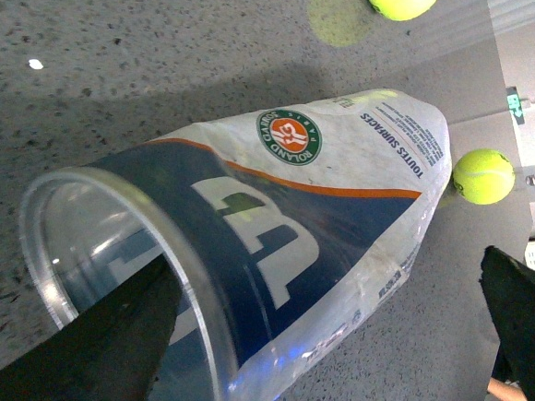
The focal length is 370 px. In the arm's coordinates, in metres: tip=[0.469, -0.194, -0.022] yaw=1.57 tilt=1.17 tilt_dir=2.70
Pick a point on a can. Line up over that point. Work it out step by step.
Can: pixel (288, 216)
Where the gripper would land: (320, 264)
Gap right in the picture ≈ -0.005 m
Gap up in the picture ≈ 0.015 m
Picture right, in the arm's axes = (cos(yaw), sin(yaw)) = (cos(1.57), sin(1.57)) = (0.001, 1.000)
Picture up, in the arm's axes = (-sin(yaw), cos(yaw)) = (-1.000, 0.001)
Move = gap right × picture right + gap up × picture up = -0.005 × (0.001, 1.000) + 0.015 × (-1.000, 0.001) = (-0.015, -0.005) m
New position = tip + move = (0.469, -0.194) + (-0.015, -0.005) = (0.454, -0.199) m
Length of the move = √((-0.015)² + (-0.005)²) = 0.016 m
Lined up to begin with (within 0.02 m)? 0.016 < 0.02, so yes
